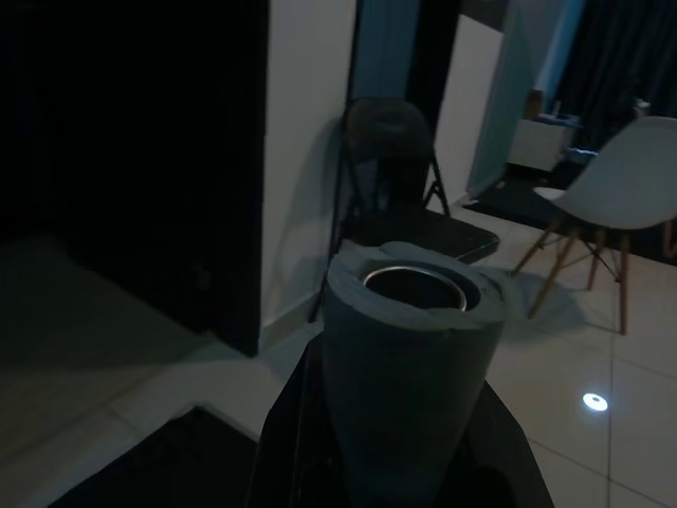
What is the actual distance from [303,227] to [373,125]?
321 mm

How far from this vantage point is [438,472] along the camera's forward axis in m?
0.069

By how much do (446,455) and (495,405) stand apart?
18mm

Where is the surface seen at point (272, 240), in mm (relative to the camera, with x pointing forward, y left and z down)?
(1037, 159, -20)

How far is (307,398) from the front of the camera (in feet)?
0.231

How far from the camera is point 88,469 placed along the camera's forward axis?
80.1 cm

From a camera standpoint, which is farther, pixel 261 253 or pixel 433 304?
pixel 261 253

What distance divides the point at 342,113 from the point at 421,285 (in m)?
1.093

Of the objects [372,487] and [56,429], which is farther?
[56,429]

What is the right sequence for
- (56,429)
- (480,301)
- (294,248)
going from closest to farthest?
(480,301) < (56,429) < (294,248)

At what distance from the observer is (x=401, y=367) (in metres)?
0.062

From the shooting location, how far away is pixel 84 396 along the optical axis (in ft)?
3.106

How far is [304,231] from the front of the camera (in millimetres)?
1141

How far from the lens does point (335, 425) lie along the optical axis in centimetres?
6.6

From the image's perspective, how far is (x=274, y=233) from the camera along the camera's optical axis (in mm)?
1034

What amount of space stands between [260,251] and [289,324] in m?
0.303

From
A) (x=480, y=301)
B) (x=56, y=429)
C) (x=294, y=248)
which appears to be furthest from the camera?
(x=294, y=248)

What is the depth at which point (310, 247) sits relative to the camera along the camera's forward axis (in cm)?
119.8

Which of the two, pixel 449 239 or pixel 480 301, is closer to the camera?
pixel 480 301

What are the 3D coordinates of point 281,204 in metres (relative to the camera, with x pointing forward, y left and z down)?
(1.023, 0.134, -0.106)

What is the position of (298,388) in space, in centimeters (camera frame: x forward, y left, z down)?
(7.9, 0.7, 2.6)

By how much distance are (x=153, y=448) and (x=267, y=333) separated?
0.389 m

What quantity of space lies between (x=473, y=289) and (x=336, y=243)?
1.055 meters
